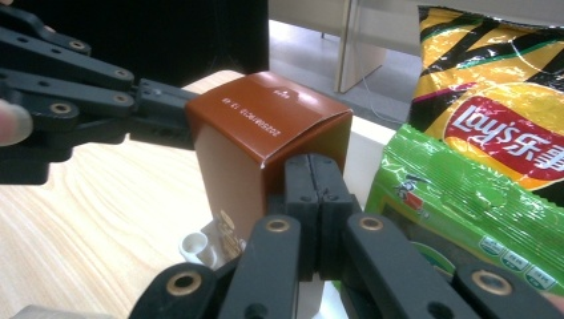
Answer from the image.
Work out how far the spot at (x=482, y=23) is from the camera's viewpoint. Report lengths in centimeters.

Approx. 16.1 centimeters

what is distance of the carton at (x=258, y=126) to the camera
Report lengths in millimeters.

Approx. 92 millimeters

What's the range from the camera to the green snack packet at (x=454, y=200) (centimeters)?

Approx. 14.5 centimeters

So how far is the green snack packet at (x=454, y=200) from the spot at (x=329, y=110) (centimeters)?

Approx. 9.2 centimeters

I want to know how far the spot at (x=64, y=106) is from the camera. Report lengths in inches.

Approx. 3.8 inches

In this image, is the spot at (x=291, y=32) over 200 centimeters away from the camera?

Yes

